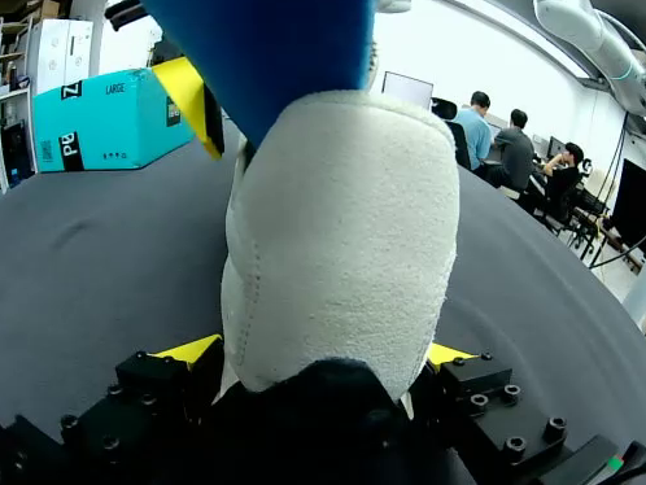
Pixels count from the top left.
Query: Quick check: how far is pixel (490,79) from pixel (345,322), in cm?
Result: About 402.5 centimetres.
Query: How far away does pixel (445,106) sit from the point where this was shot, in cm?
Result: About 170.3 centimetres.
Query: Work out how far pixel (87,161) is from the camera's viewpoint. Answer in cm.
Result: About 30.9 centimetres.
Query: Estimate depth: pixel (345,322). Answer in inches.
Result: About 2.3 inches.
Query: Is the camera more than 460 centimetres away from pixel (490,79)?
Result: No.
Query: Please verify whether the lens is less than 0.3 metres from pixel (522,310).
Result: Yes.
